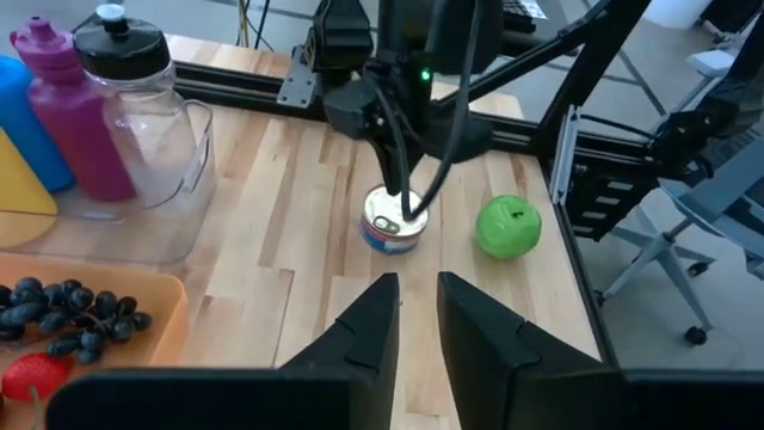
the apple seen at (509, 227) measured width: 0.079 metres
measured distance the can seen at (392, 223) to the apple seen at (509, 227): 0.140 metres
